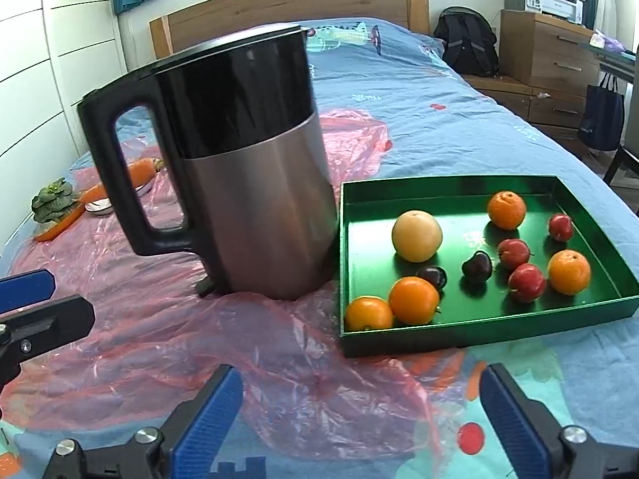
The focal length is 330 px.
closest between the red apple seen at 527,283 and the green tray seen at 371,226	red apple
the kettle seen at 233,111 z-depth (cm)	18.3
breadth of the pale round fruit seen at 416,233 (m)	0.049
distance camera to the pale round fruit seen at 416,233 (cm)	29.8
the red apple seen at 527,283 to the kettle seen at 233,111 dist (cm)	26.8
